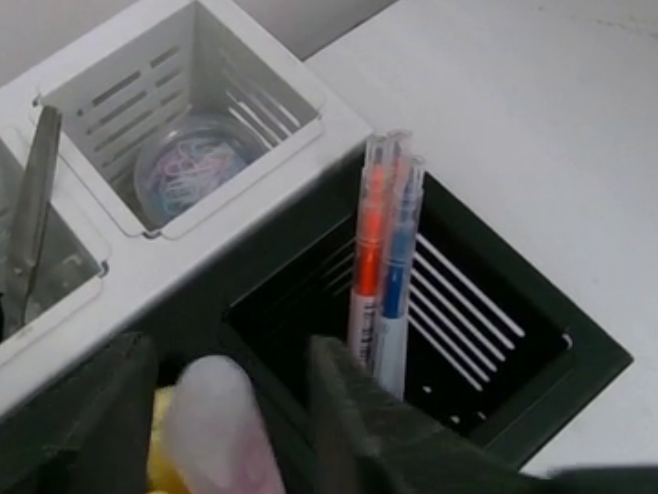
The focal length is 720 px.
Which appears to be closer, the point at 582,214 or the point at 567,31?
the point at 582,214

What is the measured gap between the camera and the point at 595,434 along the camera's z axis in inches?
13.18

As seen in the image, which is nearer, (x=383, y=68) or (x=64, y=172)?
(x=64, y=172)

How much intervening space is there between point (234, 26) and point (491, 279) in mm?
133

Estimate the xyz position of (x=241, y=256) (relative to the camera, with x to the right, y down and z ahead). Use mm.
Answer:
(-28, 3, 228)

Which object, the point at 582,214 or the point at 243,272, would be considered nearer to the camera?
the point at 243,272

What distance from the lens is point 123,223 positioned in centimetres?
23.0

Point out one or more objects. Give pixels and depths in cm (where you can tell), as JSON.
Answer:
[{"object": "black container", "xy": [584, 360], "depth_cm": 21.4}, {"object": "purple highlighter", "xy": [228, 462]}, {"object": "white container", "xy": [203, 252], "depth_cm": 22.8}]

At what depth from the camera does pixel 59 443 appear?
8.4cm

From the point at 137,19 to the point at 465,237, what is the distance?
0.491 ft

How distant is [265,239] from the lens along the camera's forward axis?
231 millimetres

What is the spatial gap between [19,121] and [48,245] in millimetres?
46

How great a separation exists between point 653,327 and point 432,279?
0.507ft

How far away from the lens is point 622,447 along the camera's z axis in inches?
13.10

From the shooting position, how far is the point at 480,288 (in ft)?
0.792

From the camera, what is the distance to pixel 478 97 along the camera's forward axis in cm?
42.1

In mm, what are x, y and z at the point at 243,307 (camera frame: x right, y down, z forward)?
(-27, 19, 224)

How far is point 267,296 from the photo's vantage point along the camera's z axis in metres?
0.230
